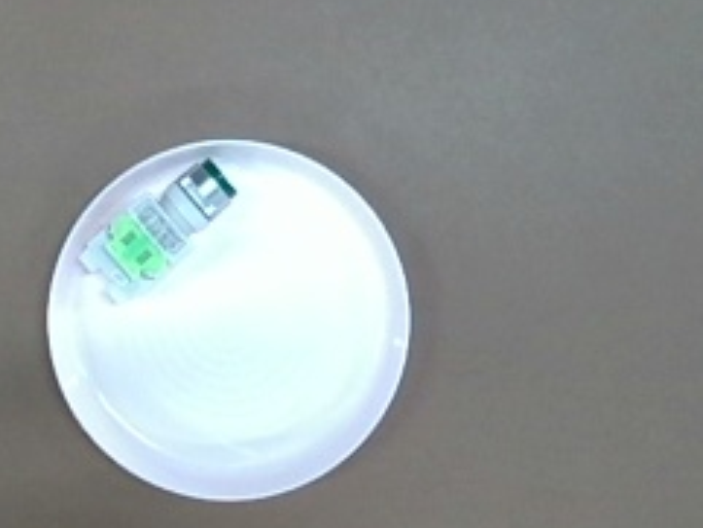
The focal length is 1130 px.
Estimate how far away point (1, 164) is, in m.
0.58
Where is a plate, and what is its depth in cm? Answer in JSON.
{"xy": [246, 374], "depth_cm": 59.4}
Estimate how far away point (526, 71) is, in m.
0.57
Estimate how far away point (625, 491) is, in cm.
59.8
